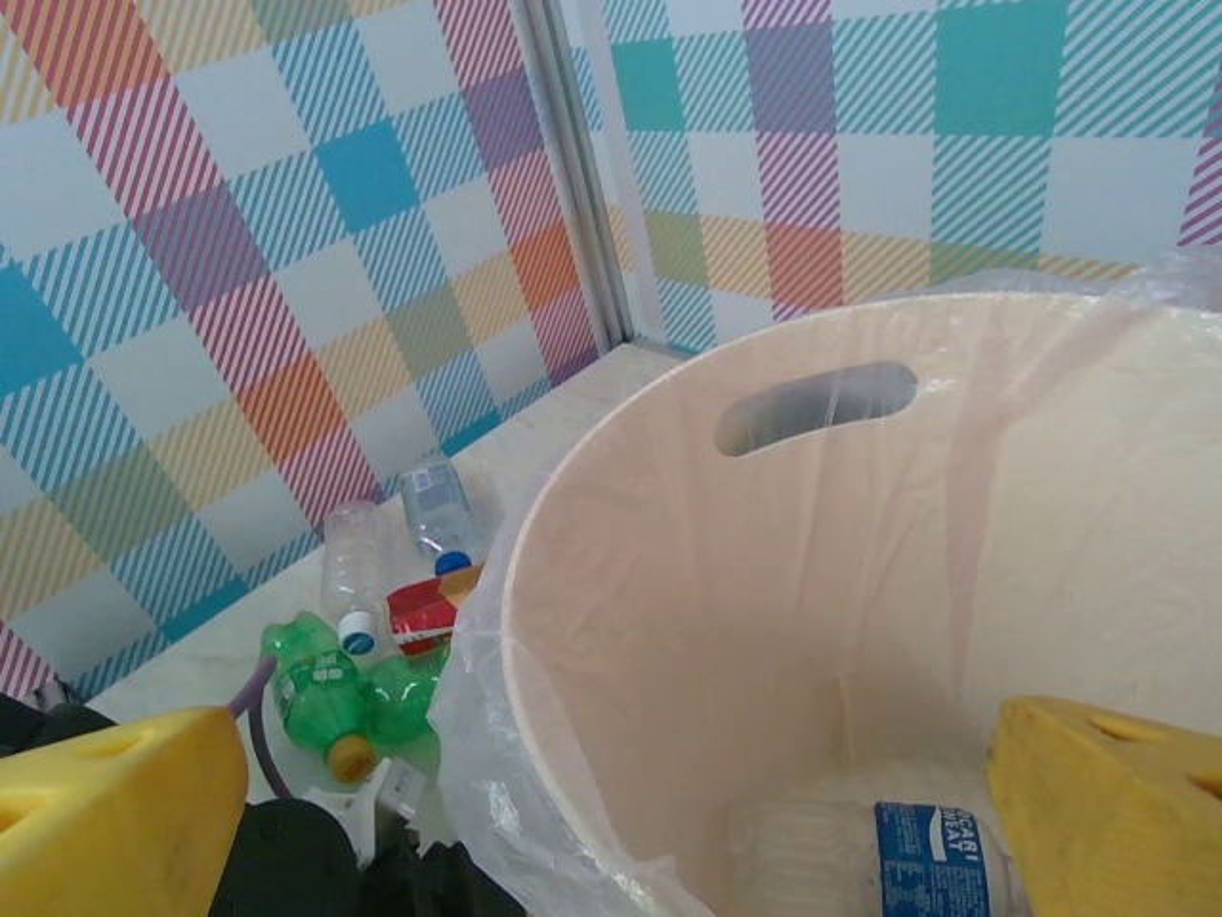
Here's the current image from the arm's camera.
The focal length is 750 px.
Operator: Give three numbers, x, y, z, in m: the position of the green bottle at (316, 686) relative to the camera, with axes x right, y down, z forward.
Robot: (-0.205, 0.161, 0.534)
